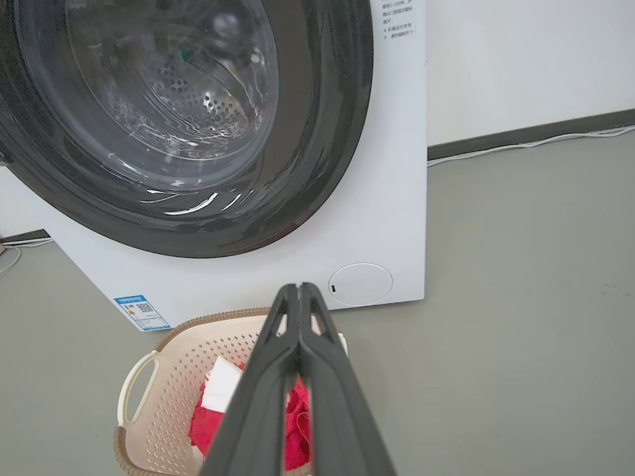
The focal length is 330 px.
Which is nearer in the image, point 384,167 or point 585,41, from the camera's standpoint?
point 384,167

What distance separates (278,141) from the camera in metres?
0.427

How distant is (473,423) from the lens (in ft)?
1.535

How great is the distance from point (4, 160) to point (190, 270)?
1.032 ft

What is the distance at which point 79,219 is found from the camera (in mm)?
497

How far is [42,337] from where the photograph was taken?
823 millimetres

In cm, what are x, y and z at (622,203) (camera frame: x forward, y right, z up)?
(77.3, 68.8, 7.8)

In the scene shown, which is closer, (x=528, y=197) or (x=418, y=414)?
(x=418, y=414)

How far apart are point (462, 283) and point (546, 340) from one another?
176 millimetres

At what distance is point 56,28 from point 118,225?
0.264 metres

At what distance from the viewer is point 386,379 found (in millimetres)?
546

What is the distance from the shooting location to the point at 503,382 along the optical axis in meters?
0.507

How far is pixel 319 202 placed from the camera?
0.461m

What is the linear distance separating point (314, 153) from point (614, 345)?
0.560 metres

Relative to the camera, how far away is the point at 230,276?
0.610m

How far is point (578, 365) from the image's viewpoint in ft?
1.669

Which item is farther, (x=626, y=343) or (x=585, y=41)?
(x=585, y=41)

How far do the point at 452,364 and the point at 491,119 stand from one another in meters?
0.815

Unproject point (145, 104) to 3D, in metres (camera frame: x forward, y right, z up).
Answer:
(0.459, -0.243, 0.189)

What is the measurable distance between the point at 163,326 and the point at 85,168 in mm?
397

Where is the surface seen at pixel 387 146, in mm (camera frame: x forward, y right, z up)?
(450, 92, 120)
